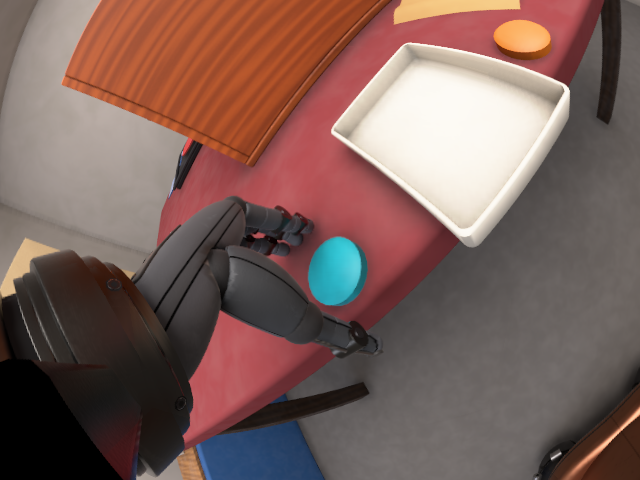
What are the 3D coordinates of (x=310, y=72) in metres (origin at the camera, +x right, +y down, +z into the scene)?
(-0.011, -0.201, 0.250)

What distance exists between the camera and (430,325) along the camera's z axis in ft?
2.552

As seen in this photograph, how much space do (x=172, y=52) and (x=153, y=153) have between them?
6.391ft

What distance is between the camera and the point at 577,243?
1.543ft

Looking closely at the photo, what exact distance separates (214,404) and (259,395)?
96 millimetres

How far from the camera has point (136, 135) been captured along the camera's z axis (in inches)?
57.13

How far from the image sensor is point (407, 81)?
15.4 cm

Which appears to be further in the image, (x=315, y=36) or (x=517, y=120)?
(x=315, y=36)

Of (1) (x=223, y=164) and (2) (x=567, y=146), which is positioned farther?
(2) (x=567, y=146)

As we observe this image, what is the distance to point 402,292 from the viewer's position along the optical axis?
0.515 ft

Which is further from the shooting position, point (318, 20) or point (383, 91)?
point (318, 20)

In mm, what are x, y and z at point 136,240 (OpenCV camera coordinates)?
(-1833, 5, 2005)

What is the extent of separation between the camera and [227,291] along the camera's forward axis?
2.92 inches

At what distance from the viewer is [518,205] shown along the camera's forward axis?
649 millimetres

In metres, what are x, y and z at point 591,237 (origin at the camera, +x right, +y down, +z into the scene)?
(0.843, -0.008, 0.434)

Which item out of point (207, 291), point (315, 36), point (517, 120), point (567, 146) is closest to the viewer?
point (207, 291)

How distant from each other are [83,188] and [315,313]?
2.504 metres

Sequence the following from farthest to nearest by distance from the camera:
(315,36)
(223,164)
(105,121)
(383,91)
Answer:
(105,121)
(223,164)
(315,36)
(383,91)

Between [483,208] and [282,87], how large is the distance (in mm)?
254

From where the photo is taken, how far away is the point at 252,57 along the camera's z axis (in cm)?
21.3

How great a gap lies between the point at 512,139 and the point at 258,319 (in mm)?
145

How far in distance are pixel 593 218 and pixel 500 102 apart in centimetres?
83.2

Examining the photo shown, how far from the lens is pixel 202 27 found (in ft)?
0.549
